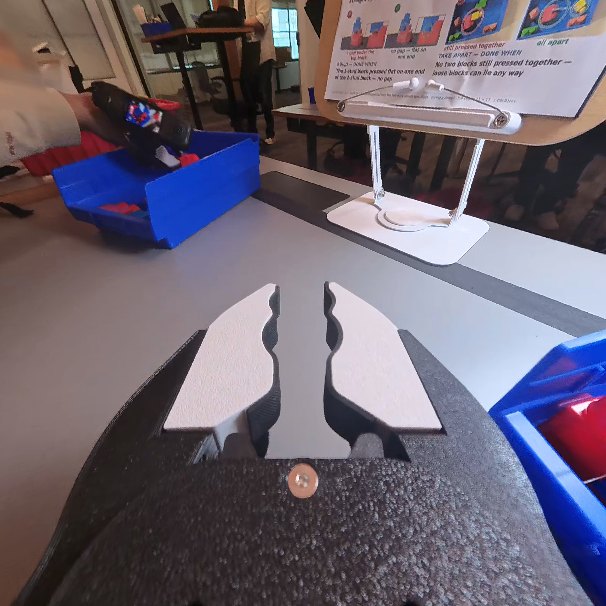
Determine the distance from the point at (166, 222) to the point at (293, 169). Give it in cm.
39.9
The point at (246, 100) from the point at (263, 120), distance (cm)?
196.8
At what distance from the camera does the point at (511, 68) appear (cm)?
23.4
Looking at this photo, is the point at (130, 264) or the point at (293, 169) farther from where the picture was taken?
point at (293, 169)
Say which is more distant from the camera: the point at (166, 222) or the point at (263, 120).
point at (263, 120)
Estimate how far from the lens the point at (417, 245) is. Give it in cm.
36.9
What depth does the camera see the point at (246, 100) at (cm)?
301.9
